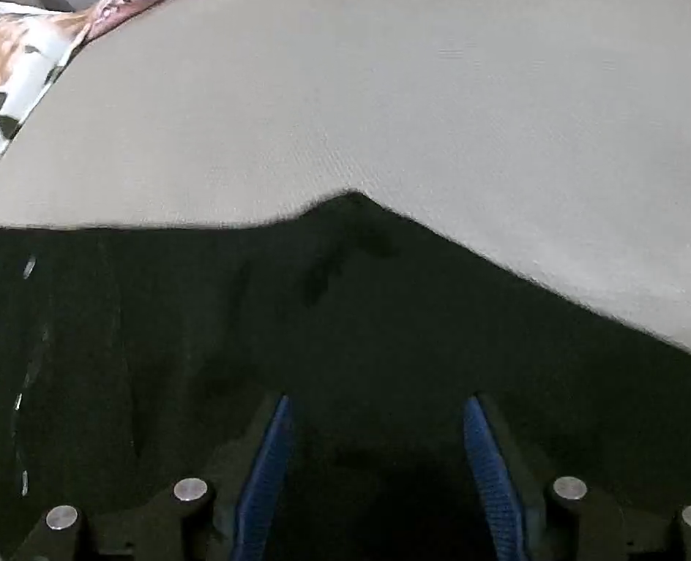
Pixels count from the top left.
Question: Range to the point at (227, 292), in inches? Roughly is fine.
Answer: 6 inches

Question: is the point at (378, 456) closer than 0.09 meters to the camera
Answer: No

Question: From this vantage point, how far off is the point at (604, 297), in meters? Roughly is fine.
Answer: 0.14 meters

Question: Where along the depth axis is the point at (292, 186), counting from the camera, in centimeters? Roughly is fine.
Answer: 21 centimeters

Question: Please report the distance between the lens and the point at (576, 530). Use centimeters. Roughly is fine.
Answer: 6 centimeters

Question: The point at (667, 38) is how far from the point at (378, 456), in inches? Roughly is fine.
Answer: 10 inches

